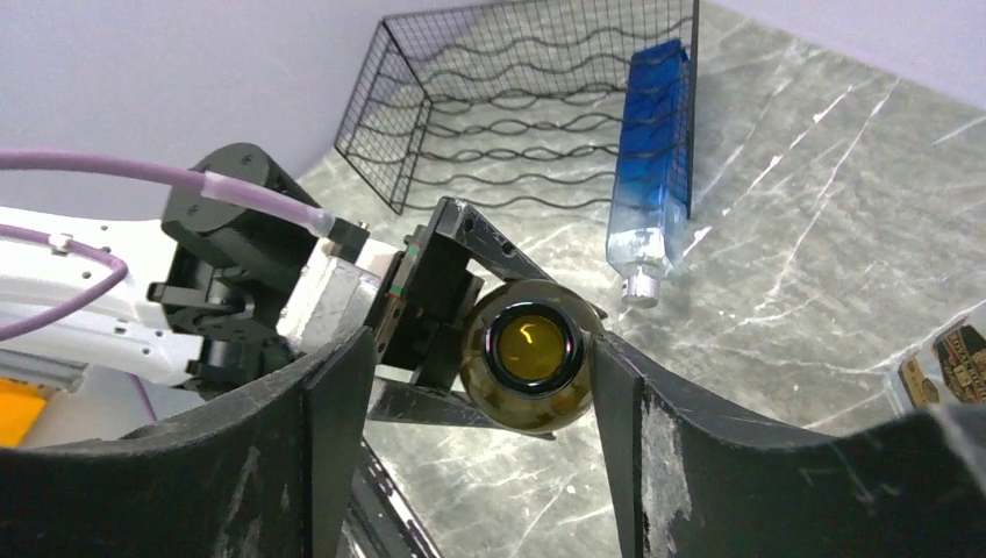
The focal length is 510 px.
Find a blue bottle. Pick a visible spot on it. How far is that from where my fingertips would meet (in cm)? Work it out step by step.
Where the fingertips would meet: at (482, 340), depth: about 14.9 cm
Blue bottle: at (651, 185), depth: about 50.2 cm
Forward = object depth - fingertip depth = 50.2 - 14.9 = 35.3 cm
Right of the fingertips: about 15.5 cm
Down from the fingertips: about -11.0 cm
Straight-line distance = sqrt(forward^2 + right^2 + down^2) = sqrt(35.3^2 + 15.5^2 + (-11.0)^2) = 40.1 cm
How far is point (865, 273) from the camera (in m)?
0.48
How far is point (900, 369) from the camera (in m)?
0.40
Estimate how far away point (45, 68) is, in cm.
52.1
